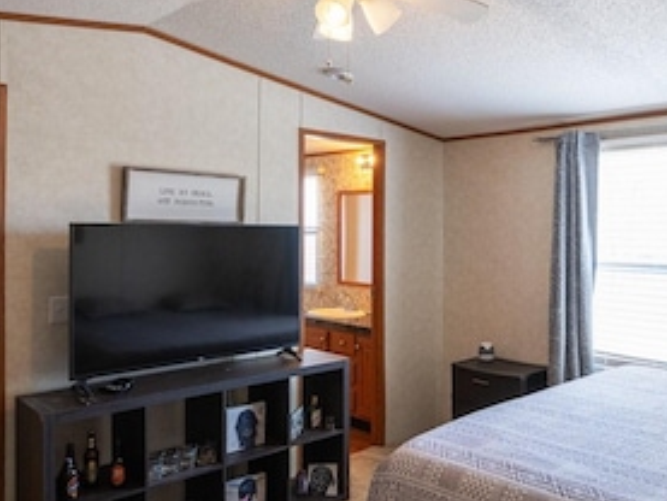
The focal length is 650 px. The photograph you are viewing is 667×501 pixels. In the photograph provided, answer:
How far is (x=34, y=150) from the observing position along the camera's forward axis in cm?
318

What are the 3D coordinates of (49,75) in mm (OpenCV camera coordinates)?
(-1286, -824, 3189)

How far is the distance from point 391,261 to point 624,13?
2.52 m

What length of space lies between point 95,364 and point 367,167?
2820 millimetres

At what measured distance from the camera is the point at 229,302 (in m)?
3.48

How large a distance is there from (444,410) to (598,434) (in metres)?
2.57

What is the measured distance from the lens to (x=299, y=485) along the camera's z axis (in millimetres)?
3790

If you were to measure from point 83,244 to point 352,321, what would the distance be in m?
2.32

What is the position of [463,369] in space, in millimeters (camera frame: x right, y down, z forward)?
(912, 802, 4451)

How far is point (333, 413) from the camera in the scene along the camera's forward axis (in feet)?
12.4

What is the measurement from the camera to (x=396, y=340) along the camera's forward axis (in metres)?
4.67

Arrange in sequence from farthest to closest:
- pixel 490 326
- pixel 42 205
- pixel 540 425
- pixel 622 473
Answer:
pixel 490 326 > pixel 42 205 > pixel 540 425 > pixel 622 473

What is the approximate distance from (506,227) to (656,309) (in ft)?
3.79

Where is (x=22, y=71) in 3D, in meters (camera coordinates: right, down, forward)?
(-1.37, -0.83, 3.13)

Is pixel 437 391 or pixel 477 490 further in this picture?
pixel 437 391

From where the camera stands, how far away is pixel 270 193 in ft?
12.9

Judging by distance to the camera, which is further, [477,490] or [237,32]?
[237,32]

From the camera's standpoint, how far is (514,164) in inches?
176

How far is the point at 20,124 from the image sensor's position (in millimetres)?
3142

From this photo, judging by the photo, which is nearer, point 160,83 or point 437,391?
point 160,83

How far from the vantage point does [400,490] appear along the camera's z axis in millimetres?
2424

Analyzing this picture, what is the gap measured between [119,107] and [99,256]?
0.78 meters

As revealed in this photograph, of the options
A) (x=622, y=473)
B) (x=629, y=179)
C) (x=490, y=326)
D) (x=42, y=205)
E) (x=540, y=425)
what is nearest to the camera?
(x=622, y=473)
